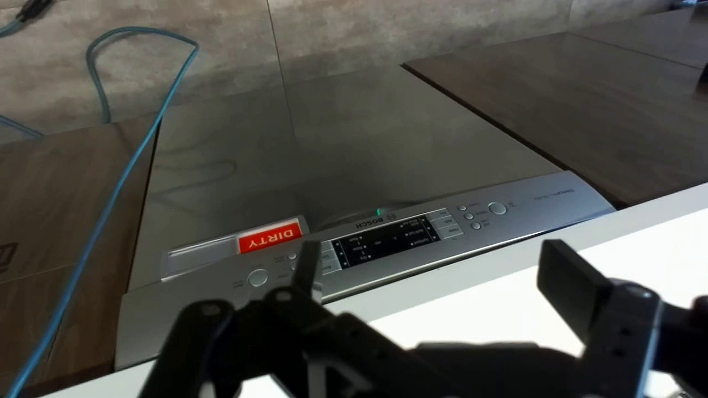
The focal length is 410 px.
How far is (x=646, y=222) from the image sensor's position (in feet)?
1.505

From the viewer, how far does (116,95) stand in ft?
3.262

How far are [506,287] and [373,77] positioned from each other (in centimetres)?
68.2

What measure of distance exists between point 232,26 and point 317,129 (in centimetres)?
41.9

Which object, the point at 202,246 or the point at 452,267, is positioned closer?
the point at 452,267

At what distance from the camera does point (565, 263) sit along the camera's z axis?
141mm

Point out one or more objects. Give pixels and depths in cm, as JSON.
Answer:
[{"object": "dark rectangular display", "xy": [387, 244], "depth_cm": 46.8}, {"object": "tiny green light", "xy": [379, 211], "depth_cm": 52.7}, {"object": "red DIRTY label", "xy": [270, 238], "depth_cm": 50.4}, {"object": "button", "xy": [497, 208], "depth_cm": 50.3}]

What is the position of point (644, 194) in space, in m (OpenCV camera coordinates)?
(0.352, -0.009, 0.498)

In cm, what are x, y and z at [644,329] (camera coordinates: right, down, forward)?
(6.5, 2.9, 9.2)

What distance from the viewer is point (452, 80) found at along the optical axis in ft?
2.938

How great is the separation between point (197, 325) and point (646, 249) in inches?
20.64

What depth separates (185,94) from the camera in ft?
3.362

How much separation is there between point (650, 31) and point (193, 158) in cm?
115.0

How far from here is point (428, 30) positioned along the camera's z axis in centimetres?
111.9

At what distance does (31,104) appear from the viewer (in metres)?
0.948

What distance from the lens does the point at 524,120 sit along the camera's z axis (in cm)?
69.8

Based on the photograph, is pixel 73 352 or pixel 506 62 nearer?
pixel 73 352

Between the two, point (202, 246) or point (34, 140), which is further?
point (34, 140)
